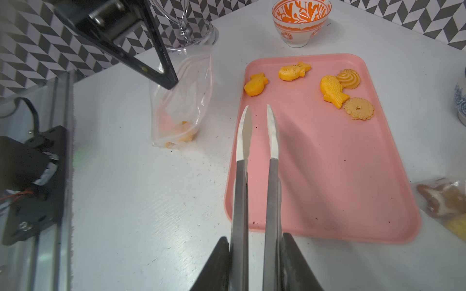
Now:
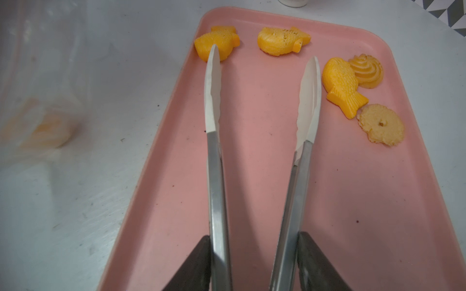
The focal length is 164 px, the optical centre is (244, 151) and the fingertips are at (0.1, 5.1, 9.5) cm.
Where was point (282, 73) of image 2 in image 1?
[295, 90]
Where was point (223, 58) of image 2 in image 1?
[259, 92]
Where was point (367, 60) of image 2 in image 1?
[347, 73]
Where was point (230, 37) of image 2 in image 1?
[262, 80]
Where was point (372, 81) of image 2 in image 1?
[352, 84]
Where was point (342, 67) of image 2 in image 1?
[330, 80]
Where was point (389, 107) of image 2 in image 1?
[364, 97]
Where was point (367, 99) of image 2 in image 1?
[348, 96]
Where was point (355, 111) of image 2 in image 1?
[341, 103]
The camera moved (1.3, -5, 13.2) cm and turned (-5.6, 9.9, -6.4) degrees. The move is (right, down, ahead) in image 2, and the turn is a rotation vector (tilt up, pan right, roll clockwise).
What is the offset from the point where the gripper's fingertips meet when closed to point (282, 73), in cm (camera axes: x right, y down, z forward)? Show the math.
Match in image 1: (295, 90)
Lens distortion: small
Without the rotation = (295, 90) rotated by (5.6, -9.9, 6.4) degrees = (274, 79)
Shift in x = 274 - 282 = -8 px, too small to triangulate
Depth ≈ 18.5 cm
Right of the camera ≈ 4.2 cm
Down from the camera ≈ -8.4 cm
Offset = (right, down, depth) - fingertips = (4.2, -8.4, 18.5) - (0.1, 5.1, 9.5) = (4.1, -13.5, 9.0) cm
If I closed now, would that point be between the fingertips? no
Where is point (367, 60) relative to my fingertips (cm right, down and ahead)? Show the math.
Match in image 1: (347, 73)
Lens distortion: small
Without the rotation = (347, 73) rotated by (5.6, -9.9, 6.4) degrees = (323, 71)
Shift in x = 323 - 367 = -44 px
Pixels from centre = 323 - 244 = 79 px
Depth = (focal length * move right - pixels from centre * move ahead) / shift = (164 * 1.3 - 79 * 13.2) / (-44) = (213.2 - 1042.8) / (-44) = -829.6 / (-44) = 18.9 cm
Right of the camera ≈ 14.2 cm
Down from the camera ≈ -10.0 cm
Offset = (right, down, depth) - fingertips = (14.2, -10.0, 18.9) - (0.1, 5.1, 9.5) = (14.1, -15.1, 9.4) cm
If I closed now, would that point be between the fingertips? no
